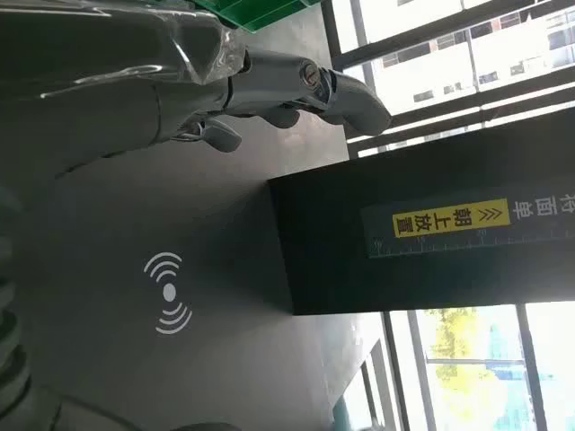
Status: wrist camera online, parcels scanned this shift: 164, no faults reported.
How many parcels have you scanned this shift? I have scanned 164 parcels this shift.
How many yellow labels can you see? There is one yellow label.
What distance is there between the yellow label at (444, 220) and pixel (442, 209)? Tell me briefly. Around 1.0 cm.
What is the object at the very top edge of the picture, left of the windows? It is a green plastic item, only partly in view, that looks like a crate or basket.
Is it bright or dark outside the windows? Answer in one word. Bright
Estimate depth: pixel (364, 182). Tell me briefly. About 36.7 cm from the camera.
